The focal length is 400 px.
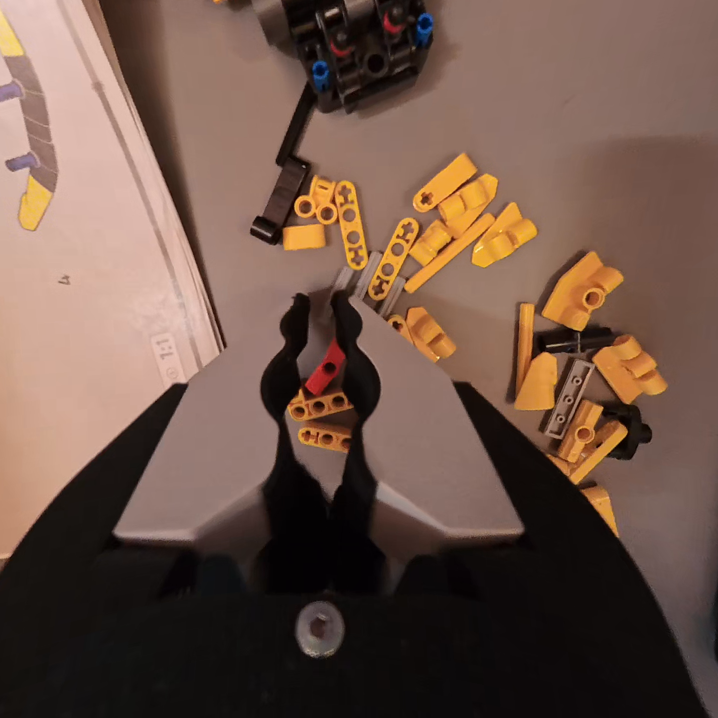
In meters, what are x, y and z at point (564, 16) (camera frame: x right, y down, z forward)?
(0.066, -0.113, 0.135)

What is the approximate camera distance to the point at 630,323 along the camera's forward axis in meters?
0.160

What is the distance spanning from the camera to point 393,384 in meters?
0.097

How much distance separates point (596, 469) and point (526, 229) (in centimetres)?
10.1

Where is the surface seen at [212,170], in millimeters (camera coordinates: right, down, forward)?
(-55, -70, 143)

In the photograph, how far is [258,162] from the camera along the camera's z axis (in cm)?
14.3

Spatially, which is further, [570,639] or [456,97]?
[456,97]

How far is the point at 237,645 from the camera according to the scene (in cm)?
4.8

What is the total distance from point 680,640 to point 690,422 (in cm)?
10.1

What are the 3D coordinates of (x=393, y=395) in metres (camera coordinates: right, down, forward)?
(0.007, 0.008, 0.094)

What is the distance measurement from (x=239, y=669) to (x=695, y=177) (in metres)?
0.192

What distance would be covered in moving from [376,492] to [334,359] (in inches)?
3.38

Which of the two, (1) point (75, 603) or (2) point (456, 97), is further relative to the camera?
(2) point (456, 97)

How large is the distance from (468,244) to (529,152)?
0.037m

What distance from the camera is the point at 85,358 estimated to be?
0.155 metres

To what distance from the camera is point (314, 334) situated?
159 millimetres

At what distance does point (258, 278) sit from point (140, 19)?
0.316ft

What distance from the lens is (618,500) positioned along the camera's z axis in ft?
0.582

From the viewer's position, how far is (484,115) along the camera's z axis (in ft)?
0.465

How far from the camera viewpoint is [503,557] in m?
0.064
